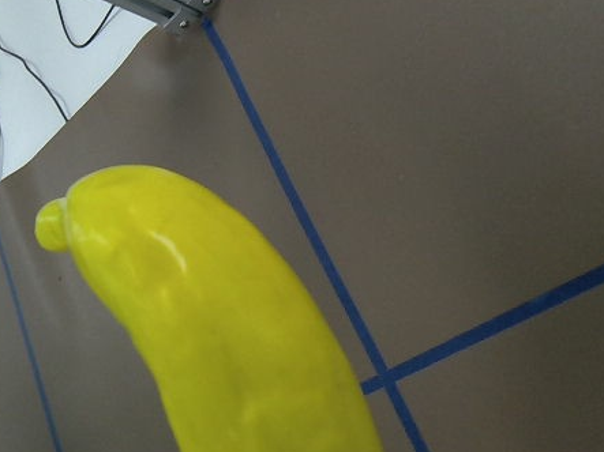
Tell me: the surface at 378,259 or the surface at 202,241, which is nearer the camera?
The surface at 202,241 is closer to the camera.
distance the surface at 198,237 and the surface at 514,421
My estimate is 356 mm.
From where this photo was taken, how far away is the surface at 38,311?
Roughly 708 mm from the viewpoint.
So how far away from us is the surface at 165,195 in this picture?
Estimated at 143 mm.
